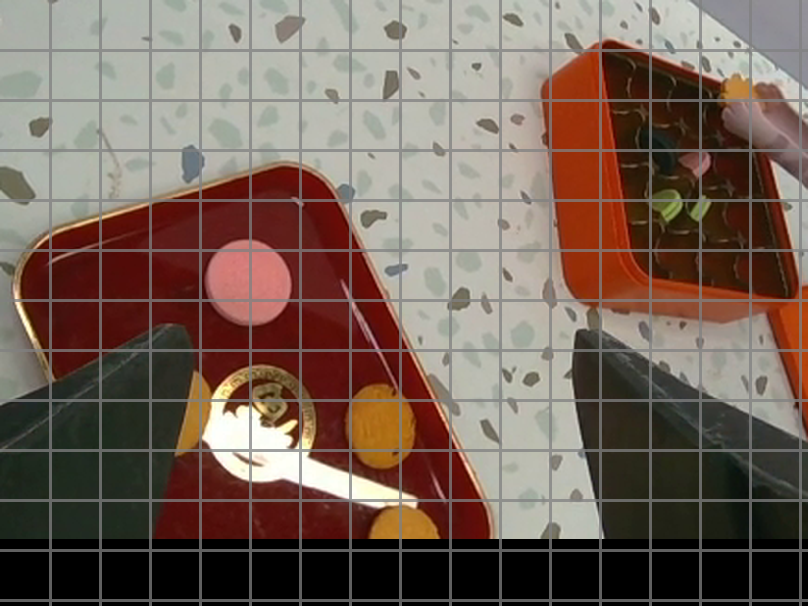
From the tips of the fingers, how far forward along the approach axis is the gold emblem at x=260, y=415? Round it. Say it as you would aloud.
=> nine centimetres
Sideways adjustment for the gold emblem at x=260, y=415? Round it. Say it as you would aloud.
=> left by seven centimetres
